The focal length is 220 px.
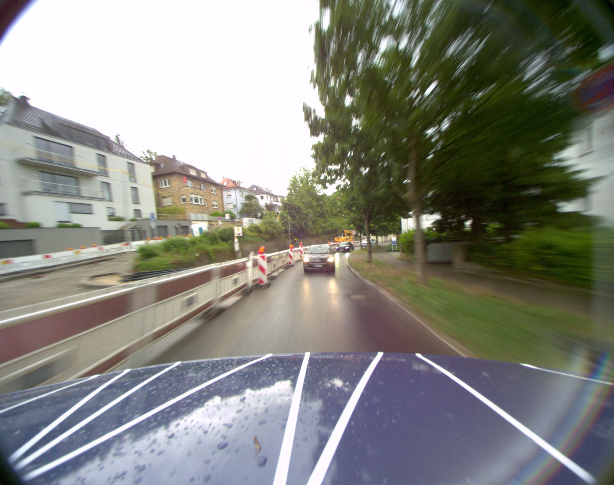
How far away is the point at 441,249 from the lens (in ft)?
39.2

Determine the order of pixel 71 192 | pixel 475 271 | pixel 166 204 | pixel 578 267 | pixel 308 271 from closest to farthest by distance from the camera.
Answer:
1. pixel 578 267
2. pixel 475 271
3. pixel 308 271
4. pixel 71 192
5. pixel 166 204

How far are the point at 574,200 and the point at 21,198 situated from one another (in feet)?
117

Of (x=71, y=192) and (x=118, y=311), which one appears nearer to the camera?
(x=118, y=311)

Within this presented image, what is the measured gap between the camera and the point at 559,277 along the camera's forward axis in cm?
552

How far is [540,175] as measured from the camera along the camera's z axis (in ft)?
22.9

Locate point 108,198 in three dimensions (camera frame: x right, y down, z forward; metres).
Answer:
(-23.97, -5.62, 25.93)

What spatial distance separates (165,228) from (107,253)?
8560 millimetres

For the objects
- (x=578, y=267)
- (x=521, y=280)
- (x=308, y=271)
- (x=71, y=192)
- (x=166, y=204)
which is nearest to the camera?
(x=578, y=267)

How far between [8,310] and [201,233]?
529 inches

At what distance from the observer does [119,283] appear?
11499mm

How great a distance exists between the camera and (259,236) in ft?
98.3

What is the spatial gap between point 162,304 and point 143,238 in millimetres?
27883

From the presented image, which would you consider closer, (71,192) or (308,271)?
(308,271)

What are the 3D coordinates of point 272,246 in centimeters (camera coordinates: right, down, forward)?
(-533, 29, 3205)

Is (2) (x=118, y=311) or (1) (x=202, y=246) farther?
(1) (x=202, y=246)

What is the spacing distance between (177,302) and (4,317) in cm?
908

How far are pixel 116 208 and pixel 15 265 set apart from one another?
1321 centimetres

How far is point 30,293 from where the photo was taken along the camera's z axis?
35.3ft

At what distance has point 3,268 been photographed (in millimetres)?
14098

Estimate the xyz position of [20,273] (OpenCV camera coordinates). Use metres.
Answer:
(-20.01, 1.95, 14.97)

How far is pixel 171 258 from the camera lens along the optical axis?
14.8m

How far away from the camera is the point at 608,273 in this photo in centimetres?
479
